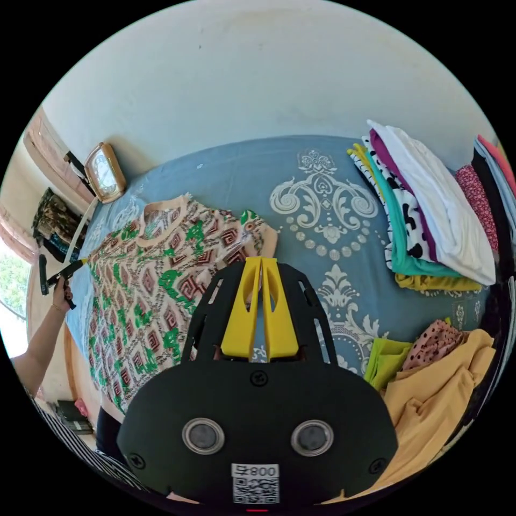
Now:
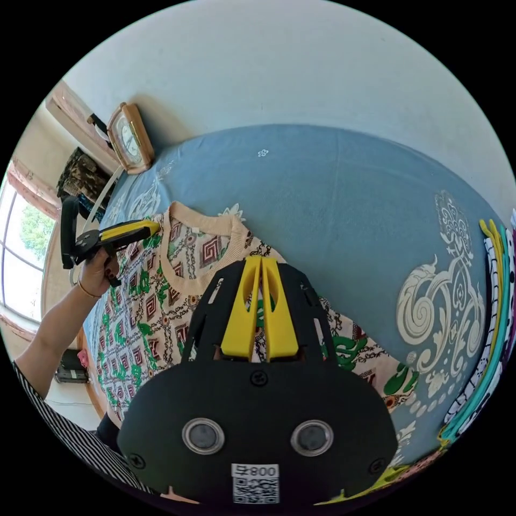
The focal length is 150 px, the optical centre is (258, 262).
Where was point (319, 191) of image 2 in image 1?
[226, 174]
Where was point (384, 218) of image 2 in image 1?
[261, 173]
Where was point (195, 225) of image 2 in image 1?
[163, 209]
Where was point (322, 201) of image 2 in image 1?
[228, 177]
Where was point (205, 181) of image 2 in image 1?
[167, 189]
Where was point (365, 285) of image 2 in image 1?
[250, 200]
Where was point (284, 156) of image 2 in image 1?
[210, 164]
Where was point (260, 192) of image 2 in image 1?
[197, 184]
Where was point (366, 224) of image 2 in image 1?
[250, 178]
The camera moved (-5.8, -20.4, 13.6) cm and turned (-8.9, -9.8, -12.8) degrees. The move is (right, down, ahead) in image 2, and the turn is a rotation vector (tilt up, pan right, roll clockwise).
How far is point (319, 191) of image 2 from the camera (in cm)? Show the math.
Match in image 1: (226, 174)
Lens distortion: too large to triangulate
Depth by eye ≈ 20.4 cm
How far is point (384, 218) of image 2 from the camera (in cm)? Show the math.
Match in image 1: (261, 173)
Lens distortion: too large to triangulate
Depth by eye ≈ 16.1 cm
